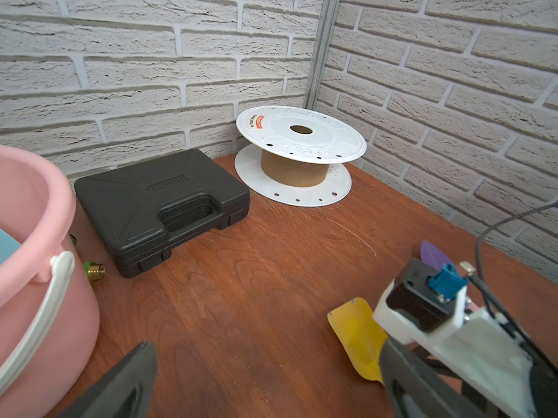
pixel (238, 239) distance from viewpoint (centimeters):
40.2
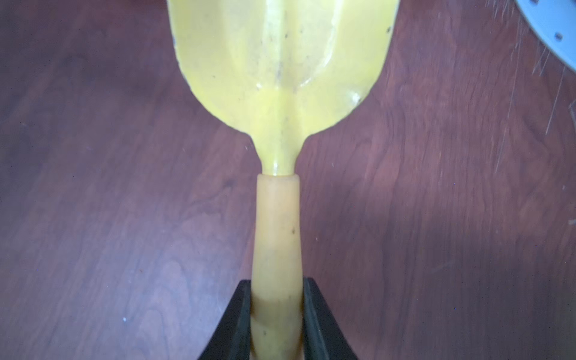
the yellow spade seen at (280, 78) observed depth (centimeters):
8.8
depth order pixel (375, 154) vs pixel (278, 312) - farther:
pixel (375, 154)
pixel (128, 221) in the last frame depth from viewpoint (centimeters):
17.1
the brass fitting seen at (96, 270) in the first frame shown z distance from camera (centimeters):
30.3
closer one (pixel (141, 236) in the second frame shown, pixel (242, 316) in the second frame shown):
pixel (242, 316) in the second frame shown
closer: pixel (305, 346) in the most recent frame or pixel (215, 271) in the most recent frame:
pixel (305, 346) in the most recent frame
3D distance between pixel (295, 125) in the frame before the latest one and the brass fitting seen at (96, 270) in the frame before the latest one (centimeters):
46.9
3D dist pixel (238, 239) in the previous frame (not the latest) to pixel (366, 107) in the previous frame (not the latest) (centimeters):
52.2
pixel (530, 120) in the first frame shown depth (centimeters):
46.1
